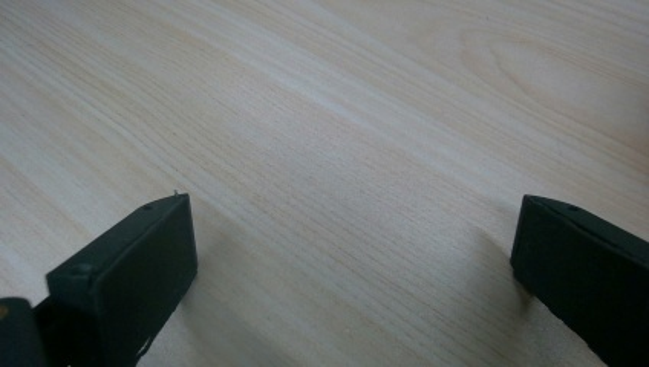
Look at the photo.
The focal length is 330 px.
> Give me the range from the camera to the spot at pixel x=120, y=123. Reply in plain English.
The spot at pixel x=120, y=123 appears at a camera distance of 121 mm.
> Give me the range from the camera to the spot at pixel x=386, y=173. Reply in plain English.
The spot at pixel x=386, y=173 appears at a camera distance of 112 mm.
> Give me the range from the camera to the spot at pixel x=163, y=162. Reply in plain English.
The spot at pixel x=163, y=162 appears at a camera distance of 114 mm.
> Give me the range from the camera to the spot at pixel x=355, y=213. Reply in plain English.
The spot at pixel x=355, y=213 appears at a camera distance of 106 mm.
> Give me the range from the camera to the spot at pixel x=247, y=210. Reply in plain English.
The spot at pixel x=247, y=210 appears at a camera distance of 106 mm.
> Give me the range from the camera to the spot at pixel x=398, y=87. Reply in plain English.
The spot at pixel x=398, y=87 appears at a camera distance of 129 mm.
